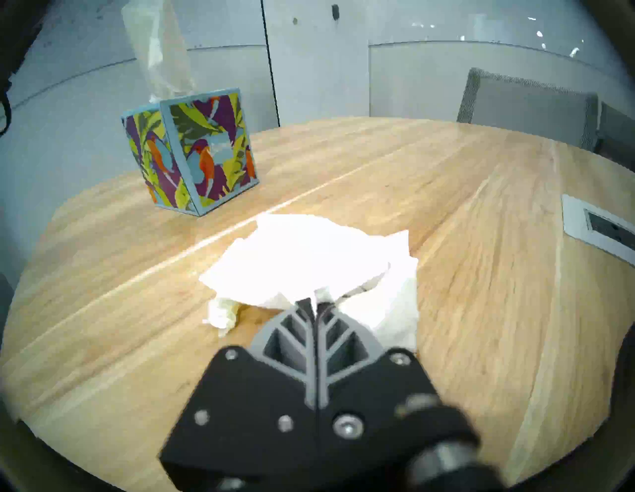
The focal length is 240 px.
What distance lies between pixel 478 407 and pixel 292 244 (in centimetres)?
13.2

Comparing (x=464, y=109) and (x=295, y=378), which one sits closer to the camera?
(x=295, y=378)

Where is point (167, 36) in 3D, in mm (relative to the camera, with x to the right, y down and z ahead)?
(-138, -192, 184)

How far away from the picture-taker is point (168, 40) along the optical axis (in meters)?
0.186

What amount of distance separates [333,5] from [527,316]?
103.58 inches

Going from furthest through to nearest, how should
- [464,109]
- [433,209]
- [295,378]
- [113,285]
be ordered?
[464,109] > [433,209] > [113,285] > [295,378]

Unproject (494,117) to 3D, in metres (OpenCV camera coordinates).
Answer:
(0.600, -0.407, 0.700)

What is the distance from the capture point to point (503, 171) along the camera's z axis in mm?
325

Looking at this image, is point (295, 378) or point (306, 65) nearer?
point (295, 378)

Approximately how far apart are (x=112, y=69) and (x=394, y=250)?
197.3 cm

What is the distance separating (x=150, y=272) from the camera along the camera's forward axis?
199mm

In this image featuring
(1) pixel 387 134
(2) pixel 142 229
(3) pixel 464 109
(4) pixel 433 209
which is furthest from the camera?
(3) pixel 464 109

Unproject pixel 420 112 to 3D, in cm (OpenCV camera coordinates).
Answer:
(110.1, -131.4, 235.1)

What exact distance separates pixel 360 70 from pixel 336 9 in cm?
63.2

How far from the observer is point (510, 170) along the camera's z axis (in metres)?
0.328

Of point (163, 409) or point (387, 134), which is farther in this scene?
point (387, 134)

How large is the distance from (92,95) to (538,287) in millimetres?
2037

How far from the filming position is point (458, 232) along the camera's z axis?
20.8 centimetres

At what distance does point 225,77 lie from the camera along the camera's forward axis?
1718mm

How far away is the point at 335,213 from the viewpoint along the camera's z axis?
25.7 centimetres

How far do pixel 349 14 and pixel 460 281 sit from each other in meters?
2.722

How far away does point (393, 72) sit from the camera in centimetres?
233.7

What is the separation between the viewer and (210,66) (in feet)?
5.286
